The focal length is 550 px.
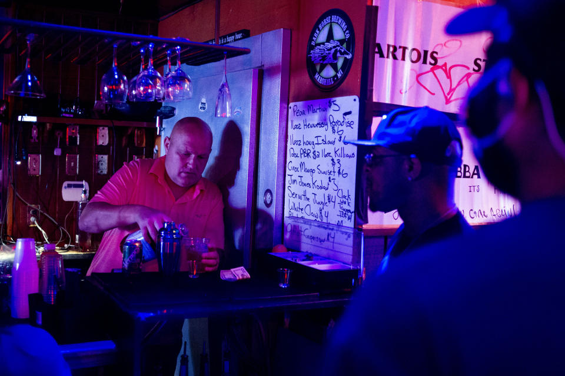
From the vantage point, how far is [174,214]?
3.54 m

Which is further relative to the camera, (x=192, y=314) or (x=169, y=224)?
(x=169, y=224)

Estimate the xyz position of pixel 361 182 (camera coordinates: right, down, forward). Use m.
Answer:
(0.41, -0.03, 2.86)

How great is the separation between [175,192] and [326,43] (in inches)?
54.2

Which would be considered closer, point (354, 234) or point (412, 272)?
point (412, 272)

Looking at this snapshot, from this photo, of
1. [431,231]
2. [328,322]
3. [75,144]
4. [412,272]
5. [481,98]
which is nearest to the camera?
[412,272]

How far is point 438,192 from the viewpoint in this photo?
1971 mm

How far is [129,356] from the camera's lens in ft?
6.76

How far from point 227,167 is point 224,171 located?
0.05 metres

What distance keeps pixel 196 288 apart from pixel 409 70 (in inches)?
63.5

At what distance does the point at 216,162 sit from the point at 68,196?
1.83 m

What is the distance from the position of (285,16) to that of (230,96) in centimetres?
60

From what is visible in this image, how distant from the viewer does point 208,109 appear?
404cm

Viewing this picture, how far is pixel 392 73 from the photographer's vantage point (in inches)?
115

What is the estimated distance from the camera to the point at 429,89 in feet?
9.99

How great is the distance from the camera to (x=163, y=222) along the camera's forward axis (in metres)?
2.85

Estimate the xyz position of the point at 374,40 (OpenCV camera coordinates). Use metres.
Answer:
(0.48, -0.77, 2.86)

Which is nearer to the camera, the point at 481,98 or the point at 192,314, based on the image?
the point at 481,98

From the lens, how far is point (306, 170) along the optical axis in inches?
128

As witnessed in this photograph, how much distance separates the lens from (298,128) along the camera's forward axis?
333cm

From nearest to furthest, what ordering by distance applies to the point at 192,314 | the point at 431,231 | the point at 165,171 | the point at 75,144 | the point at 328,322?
the point at 431,231
the point at 192,314
the point at 328,322
the point at 165,171
the point at 75,144

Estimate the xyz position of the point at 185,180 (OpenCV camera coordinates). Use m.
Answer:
(-0.63, -0.05, 3.51)

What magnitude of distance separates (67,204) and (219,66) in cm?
224
